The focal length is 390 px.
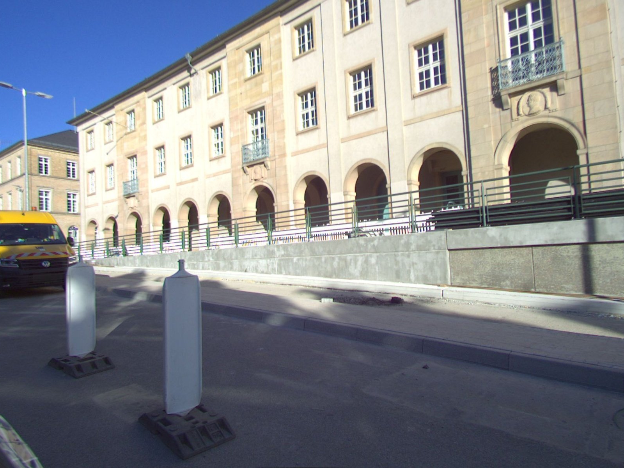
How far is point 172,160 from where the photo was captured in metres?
27.8

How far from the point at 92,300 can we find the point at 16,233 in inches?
224

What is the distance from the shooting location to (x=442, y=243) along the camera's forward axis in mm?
10614

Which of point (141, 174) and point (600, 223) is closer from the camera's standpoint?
point (600, 223)

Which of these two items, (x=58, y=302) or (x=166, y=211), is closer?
(x=58, y=302)

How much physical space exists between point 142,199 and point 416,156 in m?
22.2

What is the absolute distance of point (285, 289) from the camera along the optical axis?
1256 cm

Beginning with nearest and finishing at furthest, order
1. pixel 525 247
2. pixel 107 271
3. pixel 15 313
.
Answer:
1. pixel 15 313
2. pixel 525 247
3. pixel 107 271

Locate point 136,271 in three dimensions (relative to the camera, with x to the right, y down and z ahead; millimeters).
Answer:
(-9132, 1912, 20163)

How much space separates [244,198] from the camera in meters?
23.1

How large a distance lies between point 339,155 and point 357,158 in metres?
1.04

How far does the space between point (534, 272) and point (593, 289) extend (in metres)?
1.17

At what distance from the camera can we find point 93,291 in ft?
36.7

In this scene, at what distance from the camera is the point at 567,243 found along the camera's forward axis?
887cm

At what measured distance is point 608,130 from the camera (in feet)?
40.1

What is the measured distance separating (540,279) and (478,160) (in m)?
6.77

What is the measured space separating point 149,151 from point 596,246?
28985 mm

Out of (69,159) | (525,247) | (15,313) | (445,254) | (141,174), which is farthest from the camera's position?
(69,159)

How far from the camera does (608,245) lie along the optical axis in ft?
27.7

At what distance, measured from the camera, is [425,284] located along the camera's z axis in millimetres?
10880

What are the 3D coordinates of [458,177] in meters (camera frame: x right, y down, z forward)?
(6.97, -2.63, 18.63)

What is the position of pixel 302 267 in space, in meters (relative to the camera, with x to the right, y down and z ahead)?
(-0.34, 1.16, 13.89)

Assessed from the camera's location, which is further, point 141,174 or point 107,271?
point 141,174
